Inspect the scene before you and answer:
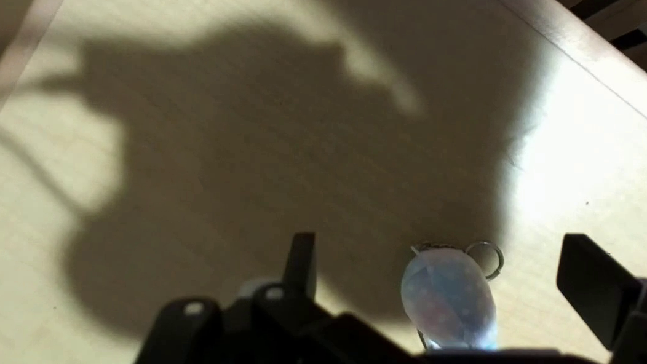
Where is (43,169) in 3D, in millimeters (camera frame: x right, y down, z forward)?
(-186, -8, 315)

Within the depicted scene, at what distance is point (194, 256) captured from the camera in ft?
1.034

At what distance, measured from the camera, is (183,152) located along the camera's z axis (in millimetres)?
304

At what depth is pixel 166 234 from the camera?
1.032ft

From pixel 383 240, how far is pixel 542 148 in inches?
4.63

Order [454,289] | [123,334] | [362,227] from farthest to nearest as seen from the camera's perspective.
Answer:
[123,334], [362,227], [454,289]

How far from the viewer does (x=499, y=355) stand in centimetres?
9.3

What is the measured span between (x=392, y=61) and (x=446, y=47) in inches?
1.34

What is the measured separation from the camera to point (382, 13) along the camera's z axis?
10.92 inches

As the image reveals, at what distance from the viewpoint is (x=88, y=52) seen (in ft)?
0.979

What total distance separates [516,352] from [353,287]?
0.217 meters

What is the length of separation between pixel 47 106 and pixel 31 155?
1.41 inches

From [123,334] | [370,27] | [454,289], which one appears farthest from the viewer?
[123,334]

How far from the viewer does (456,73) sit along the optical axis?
27.9cm

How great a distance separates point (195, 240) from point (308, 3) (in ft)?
0.561

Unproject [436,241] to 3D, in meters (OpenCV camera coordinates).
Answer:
(0.076, 0.040, 0.296)

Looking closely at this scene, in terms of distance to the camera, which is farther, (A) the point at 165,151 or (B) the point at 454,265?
(A) the point at 165,151

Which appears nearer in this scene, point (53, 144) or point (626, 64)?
point (626, 64)

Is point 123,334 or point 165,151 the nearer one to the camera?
point 165,151

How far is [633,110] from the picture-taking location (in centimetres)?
27.1

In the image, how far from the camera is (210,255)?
0.314 m

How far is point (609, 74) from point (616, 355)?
24.4 cm

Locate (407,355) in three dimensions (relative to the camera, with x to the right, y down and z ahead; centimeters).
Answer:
(1.6, 3.4, 8.6)
